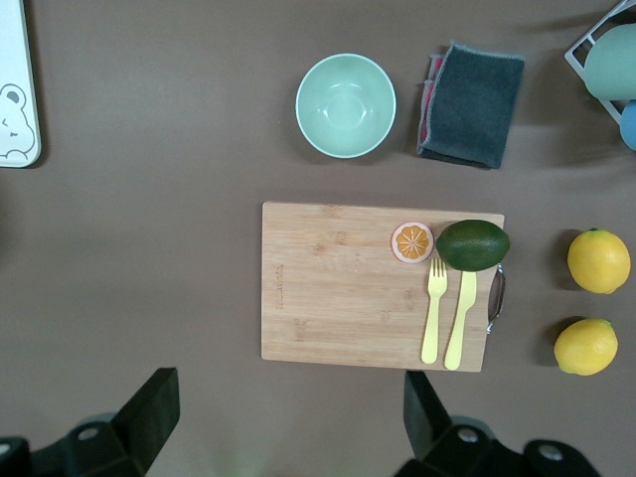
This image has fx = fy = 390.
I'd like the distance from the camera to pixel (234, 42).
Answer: Approximately 0.499 m.
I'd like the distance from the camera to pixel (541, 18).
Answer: Approximately 0.475 m.
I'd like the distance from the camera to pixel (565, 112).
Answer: Approximately 0.496 m.
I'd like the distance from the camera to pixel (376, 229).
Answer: Approximately 0.528 m.
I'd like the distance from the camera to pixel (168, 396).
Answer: Approximately 0.141 m.
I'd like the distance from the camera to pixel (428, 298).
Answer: Approximately 0.545 m.
